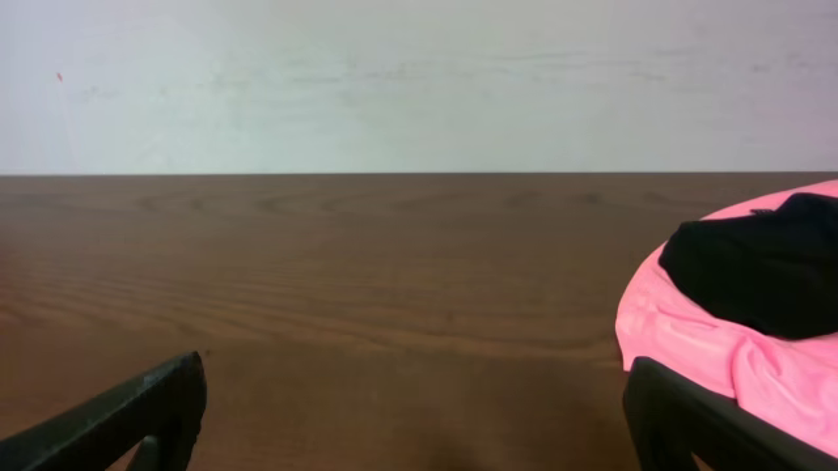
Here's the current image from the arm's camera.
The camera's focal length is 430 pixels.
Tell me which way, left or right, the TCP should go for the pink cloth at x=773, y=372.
right

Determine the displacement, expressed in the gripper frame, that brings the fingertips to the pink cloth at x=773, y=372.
241 mm right; 132 mm down; 150 mm forward

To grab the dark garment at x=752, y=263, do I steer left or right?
right

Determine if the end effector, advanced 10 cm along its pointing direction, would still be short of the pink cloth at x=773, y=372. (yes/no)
yes

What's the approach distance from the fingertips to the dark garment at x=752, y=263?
246 mm

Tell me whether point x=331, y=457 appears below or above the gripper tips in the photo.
below

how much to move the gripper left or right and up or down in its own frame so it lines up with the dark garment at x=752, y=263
285 mm right; 101 mm down

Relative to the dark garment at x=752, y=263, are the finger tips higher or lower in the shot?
lower

